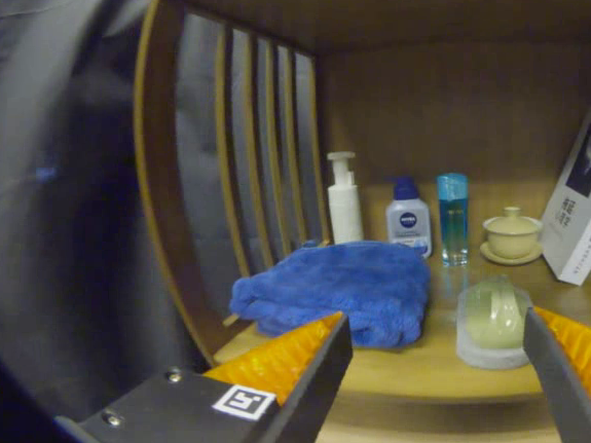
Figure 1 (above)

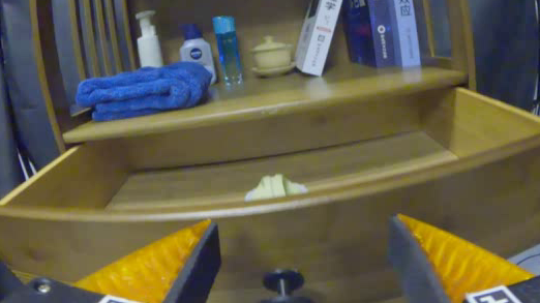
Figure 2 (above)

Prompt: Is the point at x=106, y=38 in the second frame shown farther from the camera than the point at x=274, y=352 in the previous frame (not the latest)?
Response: yes

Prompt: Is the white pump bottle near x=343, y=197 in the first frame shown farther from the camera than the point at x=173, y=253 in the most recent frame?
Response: yes

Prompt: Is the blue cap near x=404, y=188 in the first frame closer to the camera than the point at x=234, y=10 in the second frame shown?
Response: yes

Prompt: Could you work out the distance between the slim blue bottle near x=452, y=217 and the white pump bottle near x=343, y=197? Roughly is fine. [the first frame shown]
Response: 155 mm

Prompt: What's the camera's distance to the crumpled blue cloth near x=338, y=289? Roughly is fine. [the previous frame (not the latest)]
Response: 294 mm

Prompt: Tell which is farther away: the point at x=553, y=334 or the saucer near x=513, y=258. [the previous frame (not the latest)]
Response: the saucer near x=513, y=258

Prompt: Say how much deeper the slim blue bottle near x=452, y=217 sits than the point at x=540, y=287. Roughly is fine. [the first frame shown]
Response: 96 mm

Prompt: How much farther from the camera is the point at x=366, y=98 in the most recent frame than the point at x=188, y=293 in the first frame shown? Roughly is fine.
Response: 92 mm

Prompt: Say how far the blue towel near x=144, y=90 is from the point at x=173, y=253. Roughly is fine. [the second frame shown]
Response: 342 mm

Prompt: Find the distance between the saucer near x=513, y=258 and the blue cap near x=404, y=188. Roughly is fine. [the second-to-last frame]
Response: 183 mm

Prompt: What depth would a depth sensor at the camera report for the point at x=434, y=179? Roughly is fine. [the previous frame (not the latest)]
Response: 477 mm

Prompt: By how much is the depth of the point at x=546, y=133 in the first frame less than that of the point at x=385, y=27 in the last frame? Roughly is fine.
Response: 121 mm

